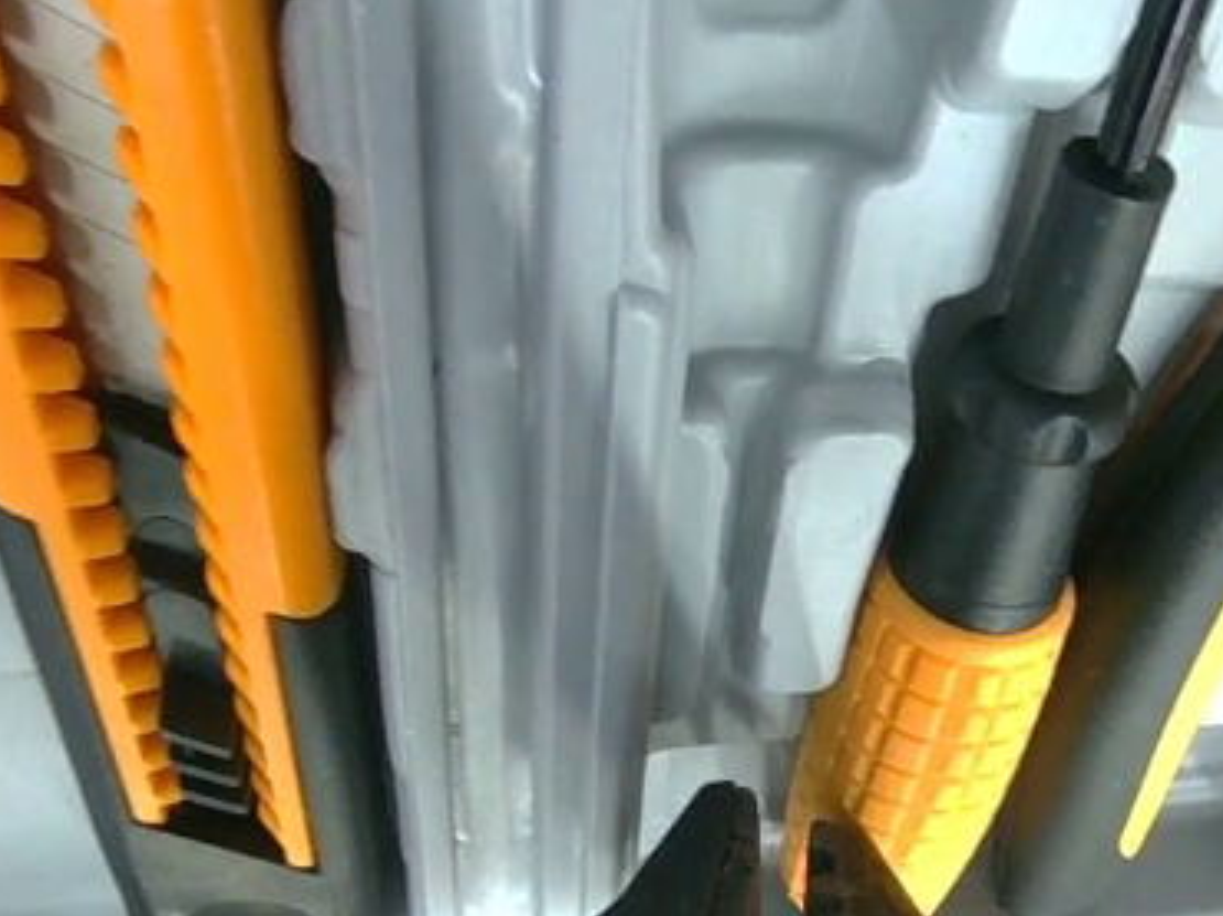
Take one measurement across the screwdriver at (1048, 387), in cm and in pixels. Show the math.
Actual size ≈ 1.5 cm
Endpoints: (949, 354), (1131, 415)
Apparent size = √((1131 − 949)² + (415 − 354)²) = 192 px
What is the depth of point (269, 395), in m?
0.095
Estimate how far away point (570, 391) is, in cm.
10.0
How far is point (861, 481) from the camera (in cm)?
11.8
